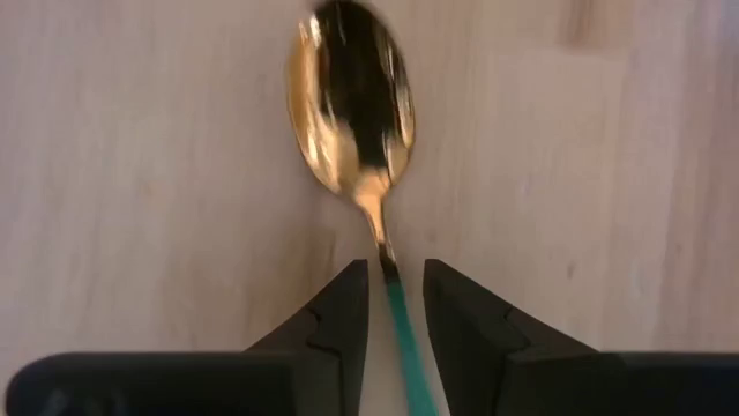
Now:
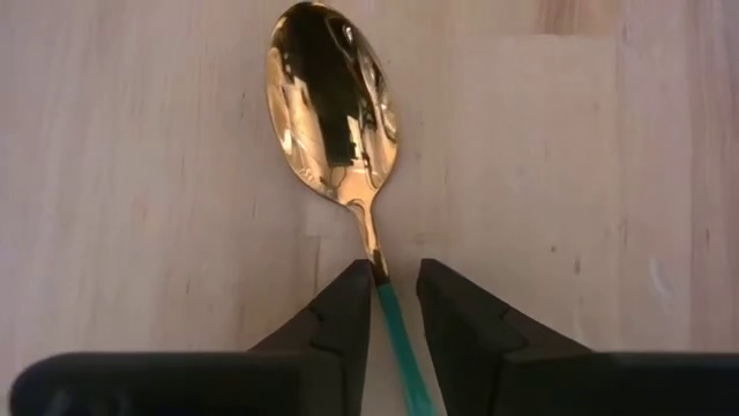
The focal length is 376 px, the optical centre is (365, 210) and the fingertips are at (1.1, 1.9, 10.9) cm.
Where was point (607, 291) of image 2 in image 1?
[594, 294]
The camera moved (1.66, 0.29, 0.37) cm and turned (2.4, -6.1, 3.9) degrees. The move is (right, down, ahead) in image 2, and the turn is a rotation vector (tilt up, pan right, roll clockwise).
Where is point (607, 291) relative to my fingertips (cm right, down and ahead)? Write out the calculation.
Same point in image 1: (594, 294)
Lens distortion: small
Without the rotation = (594, 294) rotated by (-2.4, 6.1, -3.9) degrees = (662, 299)
Shift in x = 662 - 607 = 55 px
Pixels from centre = 662 - 365 = 297 px
Depth = (focal length * move right - pixels from centre * move ahead) / shift = (376 * 1.66 - 297 * 0.37) / 55 = (624.16 - 109.89) / 55 = 514.27 / 55 = 9.4 cm
Right of the camera = (x - centre x) * depth / focal length = (607 - 365) * 9.4 / 376 = 6.1 cm
Down from the camera = (y - centre y) * depth / focal length = (291 - 210) * 9.4 / 376 = 2.0 cm
From the fingertips = (right, down, depth) - fingertips = (6.1, 2.0, 9.4) - (1.1, 1.9, 10.9) = (5.0, 0.1, -1.5) cm
Between the fingers? no
